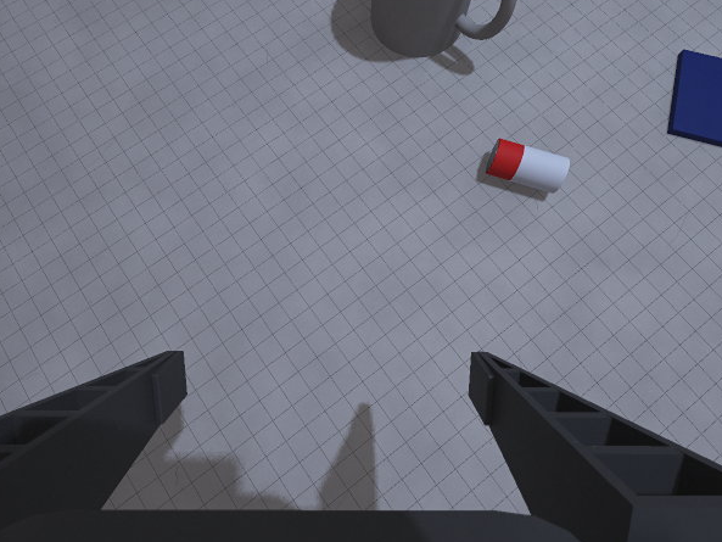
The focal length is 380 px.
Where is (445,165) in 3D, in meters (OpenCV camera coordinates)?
(0.064, -0.081, 0.292)

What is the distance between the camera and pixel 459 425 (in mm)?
252

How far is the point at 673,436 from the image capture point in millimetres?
251

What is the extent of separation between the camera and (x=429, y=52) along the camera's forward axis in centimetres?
30.9

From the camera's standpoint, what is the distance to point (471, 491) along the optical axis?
244 millimetres

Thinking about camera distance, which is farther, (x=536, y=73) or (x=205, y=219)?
(x=536, y=73)

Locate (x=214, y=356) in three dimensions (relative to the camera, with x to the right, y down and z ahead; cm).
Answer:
(-10.0, 5.8, 26.2)

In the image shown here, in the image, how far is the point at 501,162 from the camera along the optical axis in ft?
0.879

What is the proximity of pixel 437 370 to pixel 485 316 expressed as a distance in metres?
0.050

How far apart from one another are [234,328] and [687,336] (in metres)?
0.310

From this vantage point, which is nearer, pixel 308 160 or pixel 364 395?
pixel 364 395

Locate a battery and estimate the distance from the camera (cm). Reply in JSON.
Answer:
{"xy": [527, 166], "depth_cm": 26.6}

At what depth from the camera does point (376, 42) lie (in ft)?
1.038

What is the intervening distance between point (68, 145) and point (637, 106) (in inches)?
17.68

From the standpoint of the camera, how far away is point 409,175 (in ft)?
0.952

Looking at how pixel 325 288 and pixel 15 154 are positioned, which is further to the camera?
pixel 15 154

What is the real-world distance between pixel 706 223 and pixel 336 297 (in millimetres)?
275

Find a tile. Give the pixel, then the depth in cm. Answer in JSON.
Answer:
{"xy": [709, 100], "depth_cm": 29.7}

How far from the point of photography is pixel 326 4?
325 mm
